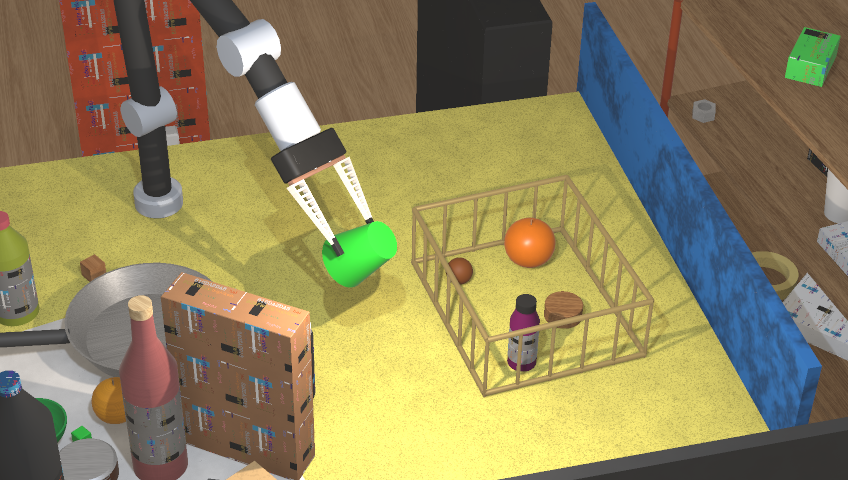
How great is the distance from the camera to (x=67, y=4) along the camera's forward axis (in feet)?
11.702

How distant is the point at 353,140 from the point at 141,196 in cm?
40.1

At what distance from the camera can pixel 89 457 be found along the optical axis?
221.7 centimetres

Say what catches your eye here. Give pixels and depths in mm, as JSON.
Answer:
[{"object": "cup", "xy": [359, 253], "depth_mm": 2220}, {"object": "ball", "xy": [461, 269], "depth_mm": 2528}]

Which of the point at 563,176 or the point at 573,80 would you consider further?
the point at 573,80

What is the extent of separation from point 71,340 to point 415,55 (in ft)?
7.514

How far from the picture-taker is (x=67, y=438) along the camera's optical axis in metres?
2.290

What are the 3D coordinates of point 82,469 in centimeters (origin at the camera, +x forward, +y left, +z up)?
(220.0, 46.3, -31.1)

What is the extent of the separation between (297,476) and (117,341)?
1.299 ft

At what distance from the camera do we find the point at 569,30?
15.182 ft

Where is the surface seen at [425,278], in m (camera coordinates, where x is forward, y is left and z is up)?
(2.544, -0.002, -0.060)

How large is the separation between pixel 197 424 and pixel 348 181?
0.398 m

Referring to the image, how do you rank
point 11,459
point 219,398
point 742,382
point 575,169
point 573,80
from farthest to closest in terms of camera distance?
point 573,80, point 575,169, point 742,382, point 219,398, point 11,459

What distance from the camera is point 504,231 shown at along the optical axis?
2.613 metres

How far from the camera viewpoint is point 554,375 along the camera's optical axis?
2.391 m

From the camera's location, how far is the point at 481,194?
2547 millimetres

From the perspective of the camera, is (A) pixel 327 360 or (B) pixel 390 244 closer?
(B) pixel 390 244

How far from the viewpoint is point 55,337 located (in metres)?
2.386
